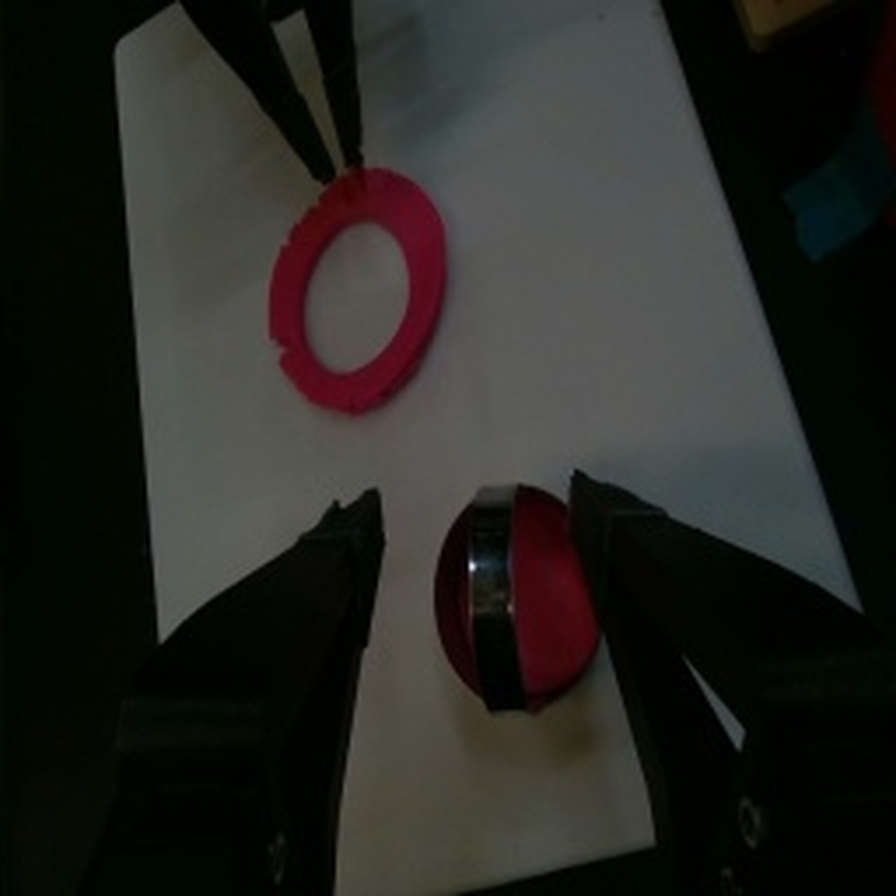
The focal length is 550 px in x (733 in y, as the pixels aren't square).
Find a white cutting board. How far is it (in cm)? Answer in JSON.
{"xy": [603, 320], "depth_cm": 21.4}
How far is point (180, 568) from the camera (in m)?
0.26
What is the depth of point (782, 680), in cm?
7.0
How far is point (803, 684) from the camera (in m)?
0.07
